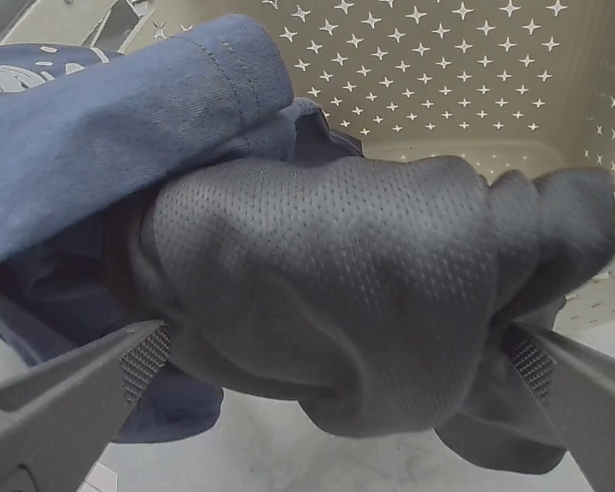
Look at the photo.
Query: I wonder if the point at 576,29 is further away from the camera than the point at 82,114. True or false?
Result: true
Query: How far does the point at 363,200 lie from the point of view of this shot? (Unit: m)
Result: approximately 0.071 m
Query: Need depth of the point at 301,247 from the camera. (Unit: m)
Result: approximately 0.072 m
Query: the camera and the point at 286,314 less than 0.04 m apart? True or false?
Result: false
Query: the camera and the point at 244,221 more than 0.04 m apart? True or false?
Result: true
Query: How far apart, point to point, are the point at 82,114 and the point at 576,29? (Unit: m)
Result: approximately 0.335 m
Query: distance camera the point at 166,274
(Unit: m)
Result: approximately 0.084 m
